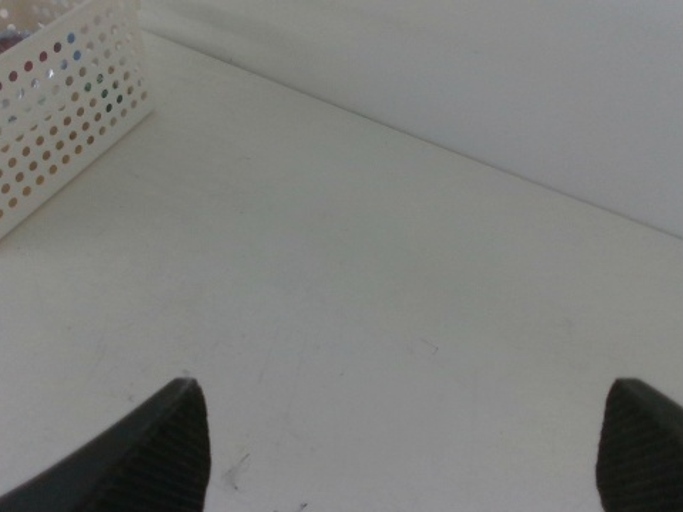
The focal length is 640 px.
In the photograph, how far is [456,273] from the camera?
1.753 ft

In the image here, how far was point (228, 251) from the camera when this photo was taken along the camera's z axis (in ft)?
1.805

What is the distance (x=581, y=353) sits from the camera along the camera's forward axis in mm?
481

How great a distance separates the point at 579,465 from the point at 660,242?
0.238m

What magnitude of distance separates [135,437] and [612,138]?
0.524 m

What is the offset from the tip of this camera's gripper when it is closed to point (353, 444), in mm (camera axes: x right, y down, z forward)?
(-3, 94, 313)

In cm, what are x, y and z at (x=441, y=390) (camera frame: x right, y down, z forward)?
(7.2, 9.7, 45.9)

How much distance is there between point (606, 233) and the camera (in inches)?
22.28

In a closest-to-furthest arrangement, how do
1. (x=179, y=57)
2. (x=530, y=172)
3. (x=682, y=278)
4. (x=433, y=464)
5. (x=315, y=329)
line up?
(x=433, y=464) → (x=315, y=329) → (x=682, y=278) → (x=530, y=172) → (x=179, y=57)

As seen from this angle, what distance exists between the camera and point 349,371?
0.469 m

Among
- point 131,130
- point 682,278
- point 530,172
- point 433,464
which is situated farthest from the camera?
point 131,130

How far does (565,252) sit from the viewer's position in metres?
0.551

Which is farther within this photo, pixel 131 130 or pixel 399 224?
pixel 131 130

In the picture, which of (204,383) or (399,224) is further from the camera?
(399,224)

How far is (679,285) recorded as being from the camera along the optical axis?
0.526 metres

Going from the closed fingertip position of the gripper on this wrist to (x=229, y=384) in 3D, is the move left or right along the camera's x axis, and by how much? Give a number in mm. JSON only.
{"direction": "left", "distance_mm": 91}

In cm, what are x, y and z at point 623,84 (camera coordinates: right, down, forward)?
(22.0, -13.4, 49.8)

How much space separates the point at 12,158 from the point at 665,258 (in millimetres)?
550

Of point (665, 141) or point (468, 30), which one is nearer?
point (665, 141)

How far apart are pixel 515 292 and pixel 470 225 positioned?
0.082 metres

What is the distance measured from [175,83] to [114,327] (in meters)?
0.331

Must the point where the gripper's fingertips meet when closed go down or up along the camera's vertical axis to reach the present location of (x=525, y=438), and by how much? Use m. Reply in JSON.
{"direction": "down", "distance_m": 0.092}

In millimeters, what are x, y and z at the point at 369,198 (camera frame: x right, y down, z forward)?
(26, -54, 596)

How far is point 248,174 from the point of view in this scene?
618mm

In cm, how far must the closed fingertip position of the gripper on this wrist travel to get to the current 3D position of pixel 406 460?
32.4

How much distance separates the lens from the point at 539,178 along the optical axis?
0.603 meters

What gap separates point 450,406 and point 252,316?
0.166m
